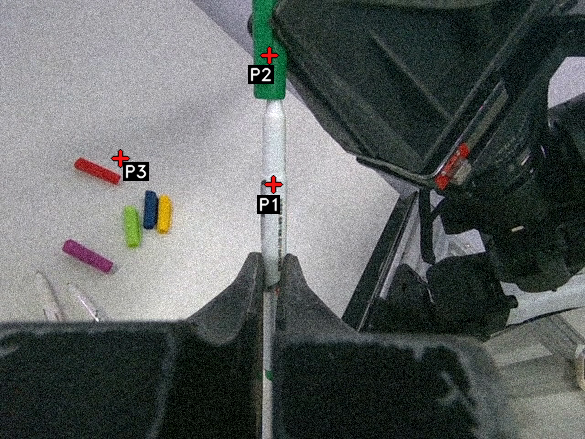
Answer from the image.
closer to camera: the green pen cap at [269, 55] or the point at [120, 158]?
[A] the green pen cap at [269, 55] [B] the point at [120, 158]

A

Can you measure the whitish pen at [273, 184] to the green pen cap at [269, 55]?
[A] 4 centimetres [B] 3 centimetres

A

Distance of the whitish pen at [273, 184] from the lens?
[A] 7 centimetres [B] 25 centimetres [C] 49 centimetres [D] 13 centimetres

D

